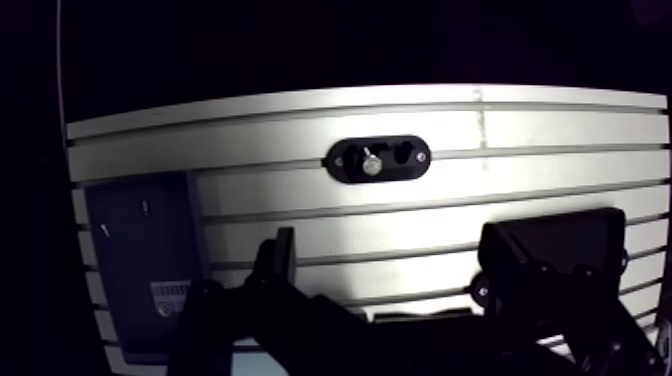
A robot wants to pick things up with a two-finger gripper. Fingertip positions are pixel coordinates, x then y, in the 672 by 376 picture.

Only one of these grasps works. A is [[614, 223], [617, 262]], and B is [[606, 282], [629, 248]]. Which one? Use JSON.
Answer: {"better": "B", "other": "too_narrow"}

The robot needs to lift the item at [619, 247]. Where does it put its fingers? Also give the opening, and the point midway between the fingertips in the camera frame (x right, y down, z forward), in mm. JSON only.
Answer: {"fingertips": [[602, 250], [629, 236]], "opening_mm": 55, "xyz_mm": [383, 67, 387]}

